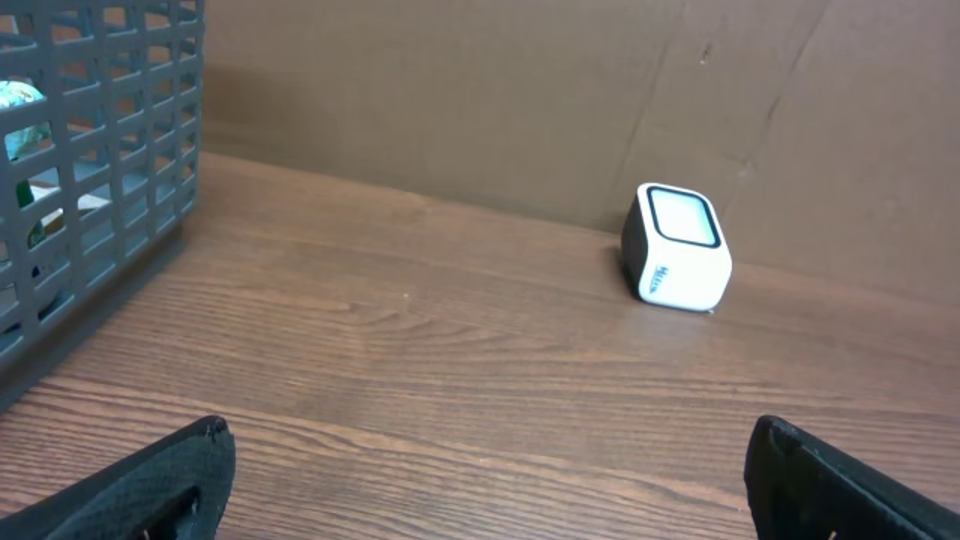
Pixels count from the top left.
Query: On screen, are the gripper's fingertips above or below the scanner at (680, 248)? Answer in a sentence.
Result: In the image, the gripper's fingertips are below the scanner at (680, 248).
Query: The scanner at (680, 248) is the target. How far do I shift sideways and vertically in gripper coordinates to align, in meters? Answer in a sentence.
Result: The alignment correction needed for the scanner at (680, 248) in the gripper's own frame is 0.194 meters right and 0.117 meters down.
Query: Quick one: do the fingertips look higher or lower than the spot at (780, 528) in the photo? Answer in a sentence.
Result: The fingertips are higher in the photo.
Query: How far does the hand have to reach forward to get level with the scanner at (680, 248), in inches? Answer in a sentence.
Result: In the pointing direction, the distance still to close between the jaws and the scanner at (680, 248) is 14.4 inches.
